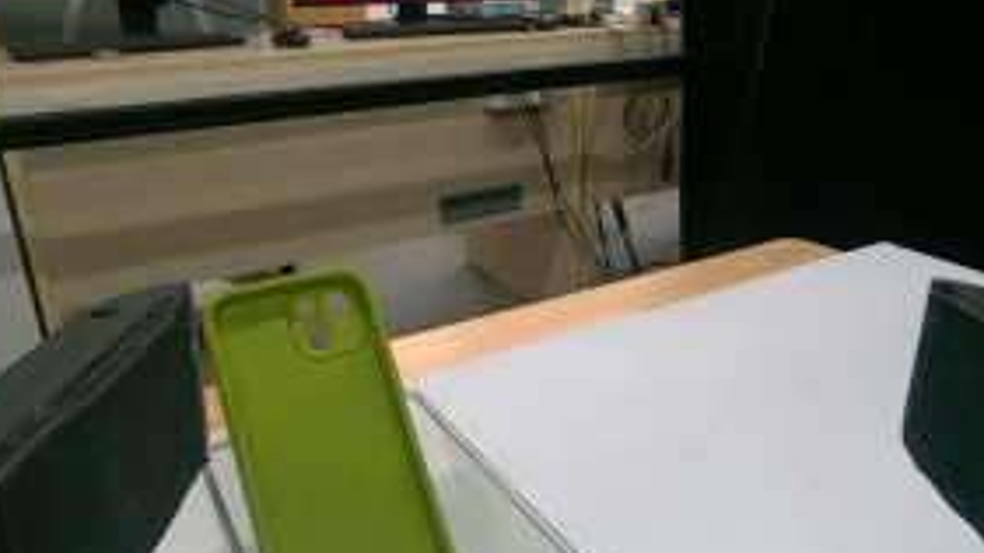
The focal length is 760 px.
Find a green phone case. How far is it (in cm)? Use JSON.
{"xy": [337, 484], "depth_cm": 32.1}
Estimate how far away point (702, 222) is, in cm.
167.0
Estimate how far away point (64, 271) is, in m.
1.36
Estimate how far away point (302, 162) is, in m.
1.49
